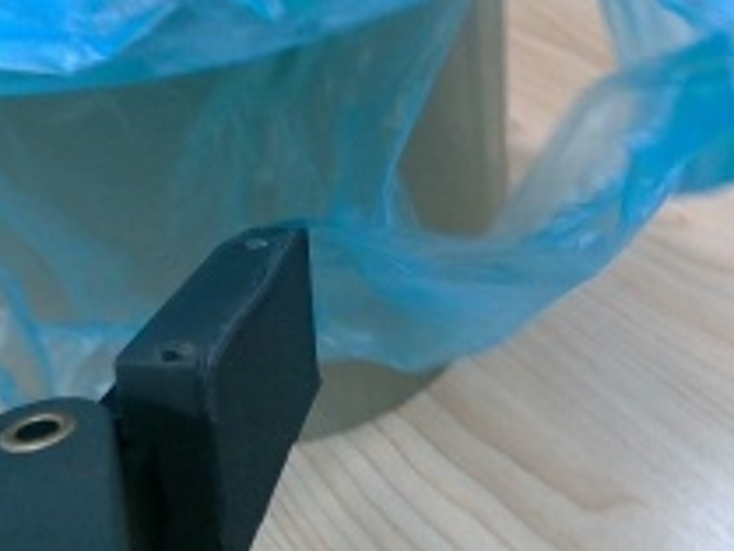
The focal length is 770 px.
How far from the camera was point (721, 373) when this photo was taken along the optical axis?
0.801 feet

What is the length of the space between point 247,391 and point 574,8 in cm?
33.3

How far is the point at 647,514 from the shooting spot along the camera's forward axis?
0.749 feet

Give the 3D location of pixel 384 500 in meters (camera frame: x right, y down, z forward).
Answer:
(0.007, 0.072, 0.254)

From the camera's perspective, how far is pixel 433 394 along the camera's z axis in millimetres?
269

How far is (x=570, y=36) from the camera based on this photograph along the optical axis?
0.348 m

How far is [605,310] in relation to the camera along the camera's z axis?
268 millimetres

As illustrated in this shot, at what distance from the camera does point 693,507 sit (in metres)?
0.226

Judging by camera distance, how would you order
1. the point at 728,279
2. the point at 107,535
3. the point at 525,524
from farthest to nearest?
the point at 728,279 > the point at 525,524 > the point at 107,535

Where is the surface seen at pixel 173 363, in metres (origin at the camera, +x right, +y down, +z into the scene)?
(-0.017, 0.008, 0.073)

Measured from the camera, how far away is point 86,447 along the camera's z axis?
0.225 feet

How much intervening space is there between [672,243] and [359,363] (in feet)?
0.411

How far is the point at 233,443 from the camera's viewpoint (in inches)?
3.05

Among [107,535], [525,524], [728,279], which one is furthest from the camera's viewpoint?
[728,279]

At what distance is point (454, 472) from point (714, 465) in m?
0.083

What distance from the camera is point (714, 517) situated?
0.222 meters

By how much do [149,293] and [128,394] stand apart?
0.410ft

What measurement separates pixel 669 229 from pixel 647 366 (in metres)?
0.058

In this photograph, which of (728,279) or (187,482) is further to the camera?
(728,279)

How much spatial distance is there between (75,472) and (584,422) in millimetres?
209

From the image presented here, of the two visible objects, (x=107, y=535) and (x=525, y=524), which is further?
(x=525, y=524)

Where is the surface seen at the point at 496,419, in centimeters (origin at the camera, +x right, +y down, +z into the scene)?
(4.4, 4.8, 25.8)

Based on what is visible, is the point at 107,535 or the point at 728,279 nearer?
the point at 107,535
